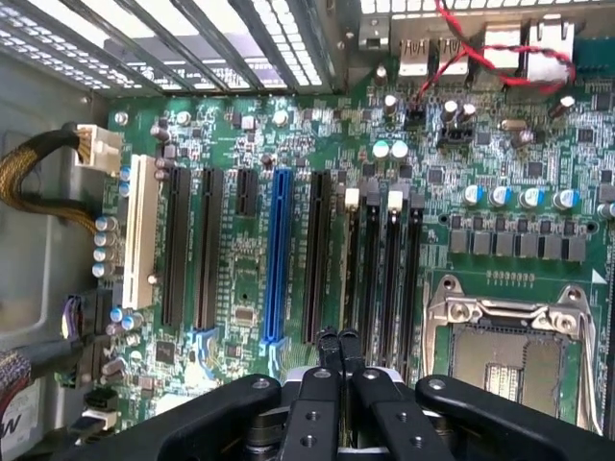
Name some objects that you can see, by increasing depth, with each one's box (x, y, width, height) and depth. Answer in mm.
1. blue and silver capacitor: [597, 204, 18, 16], 171 mm
2. blue and silver capacitor: [553, 189, 27, 21], 171 mm
3. black expansion slot: [398, 194, 27, 185], 173 mm
4. blue and silver capacitor: [519, 187, 26, 21], 174 mm
5. blue and silver capacitor: [489, 186, 23, 21], 177 mm
6. blue and silver capacitor: [462, 184, 21, 22], 179 mm
7. green motherboard: [109, 79, 506, 351], 182 mm
8. black memory slot: [379, 214, 22, 154], 191 mm
9. black memory slot: [359, 206, 21, 151], 194 mm
10. black memory slot: [343, 209, 17, 119], 196 mm
11. black memory slot: [302, 171, 30, 173], 196 mm
12. blue expansion slot: [262, 169, 31, 175], 201 mm
13. black expansion slot: [235, 169, 23, 48], 202 mm
14. black expansion slot: [193, 168, 31, 162], 206 mm
15. black expansion slot: [161, 167, 30, 161], 210 mm
16. white power connector: [74, 125, 49, 51], 212 mm
17. blue and silver capacitor: [121, 312, 23, 18], 217 mm
18. blue and silver capacitor: [118, 182, 12, 16], 219 mm
19. blue and silver capacitor: [119, 166, 12, 16], 219 mm
20. blue and silver capacitor: [95, 216, 23, 15], 221 mm

